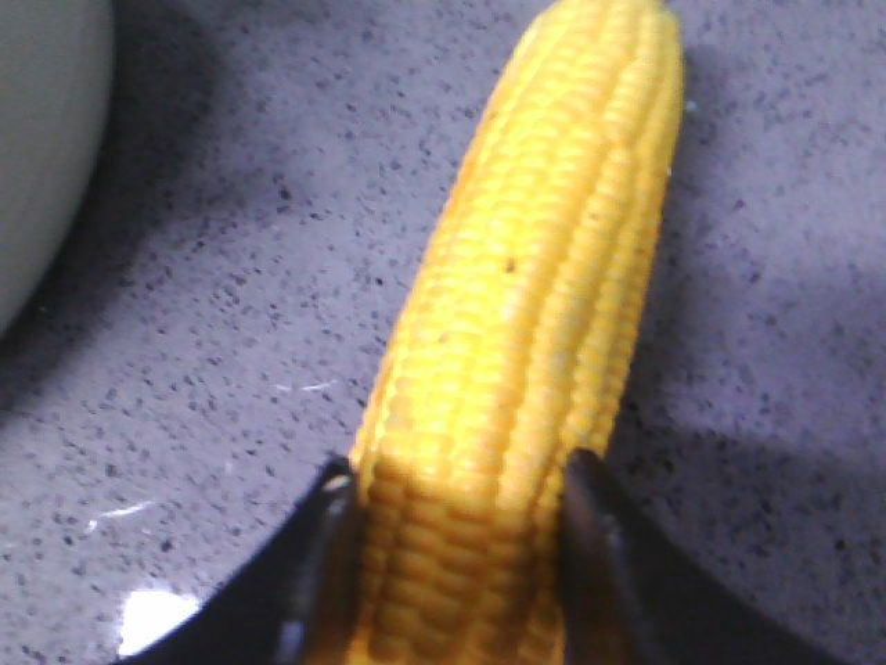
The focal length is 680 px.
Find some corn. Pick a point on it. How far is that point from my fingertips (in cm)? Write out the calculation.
Where the fingertips would meet: at (452, 502), depth: about 11.7 cm
Corn: at (503, 373), depth: about 11.1 cm
Forward = object depth - fingertip depth = 11.1 - 11.7 = -0.6 cm
Right of the fingertips: about 0.8 cm
Down from the fingertips: about -2.3 cm
Straight-line distance = sqrt(forward^2 + right^2 + down^2) = sqrt((-0.6)^2 + 0.8^2 + (-2.3)^2) = 2.5 cm
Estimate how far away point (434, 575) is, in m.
0.101
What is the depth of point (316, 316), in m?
0.183
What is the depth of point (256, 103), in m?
0.208
